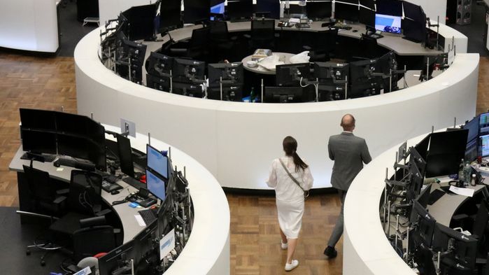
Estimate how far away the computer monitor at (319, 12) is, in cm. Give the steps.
Edge pixels: (306, 10), (331, 10)
Physical size ≈ 35.7 cm
Size in the image = 331 - 306 = 25 px
Focal length ≈ 850 px
Depth = focal length × physical size / size in the image = 850 × 35.7 / 25 = 1213.8 cm
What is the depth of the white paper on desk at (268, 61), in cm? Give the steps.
Edge pixels: (258, 65), (278, 56)
Physical size ≈ 26.4 cm
Size in the image = √((278 - 258)² + (65 - 56)²) = 22 px
Depth = focal length × physical size / size in the image = 850 × 26.4 / 22 = 1020.0 cm
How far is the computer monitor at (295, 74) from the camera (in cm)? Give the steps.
Edge pixels: (275, 76), (310, 74)
Physical size ≈ 36.8 cm
Size in the image = √((310 - 275)² + (76 - 74)²) = 35 px
Depth = focal length × physical size / size in the image = 850 × 36.8 / 35 = 893.7 cm
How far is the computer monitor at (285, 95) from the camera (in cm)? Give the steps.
Edge pixels: (263, 94), (302, 94)
Physical size ≈ 39.9 cm
Size in the image = 302 - 263 = 39 px
Depth = focal length × physical size / size in the image = 850 × 39.9 / 39 = 869.6 cm
